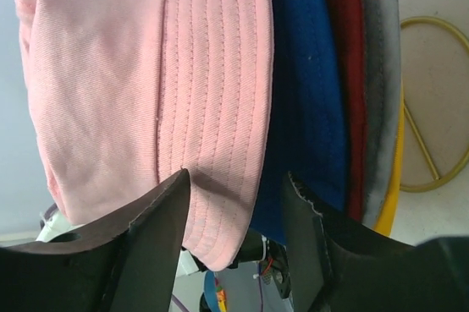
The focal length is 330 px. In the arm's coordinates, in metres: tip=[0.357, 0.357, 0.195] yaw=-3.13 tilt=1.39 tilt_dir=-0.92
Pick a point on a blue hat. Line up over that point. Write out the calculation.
Blue hat: at (306, 146)
Going straight down, the gripper lands at: (235, 178)
Error right in the image ≈ 0.012 m
Error up in the image ≈ 0.014 m
Image right, in the arm's axes = (cos(yaw), sin(yaw)) = (cos(-3.13), sin(-3.13)) = (-1.000, -0.012)
Image up, in the arm's axes = (-sin(yaw), cos(yaw)) = (0.012, -1.000)
Move = error right × image right + error up × image up = 0.012 × (-1.000, -0.012) + 0.014 × (0.012, -1.000) = (-0.012, -0.014) m
Target = tip + move = (0.357, 0.357) + (-0.012, -0.014) = (0.345, 0.343) m
Length of the move = √((-0.012)² + (-0.014)²) = 0.018 m
Lined up to begin with (within 0.02 m)? 0.018 < 0.02, so yes
